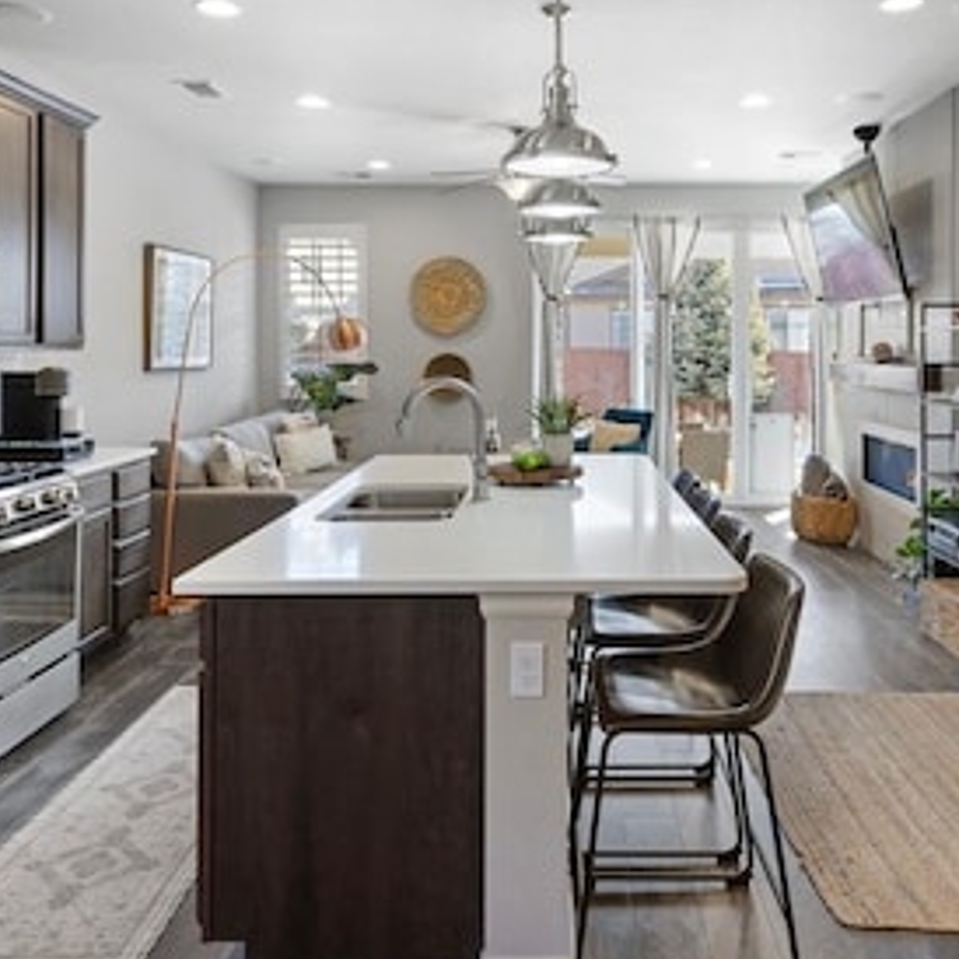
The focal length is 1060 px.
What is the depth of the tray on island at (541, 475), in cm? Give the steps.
Edges: (488, 471), (582, 476)
Real size ≈ 32.3 cm
Apparent size = √((582 - 488)² + (476 - 471)²) = 94 px
Distance from the camera = focal length × real size / apparent size = 1060 × 32.3 / 94 = 364.2 cm
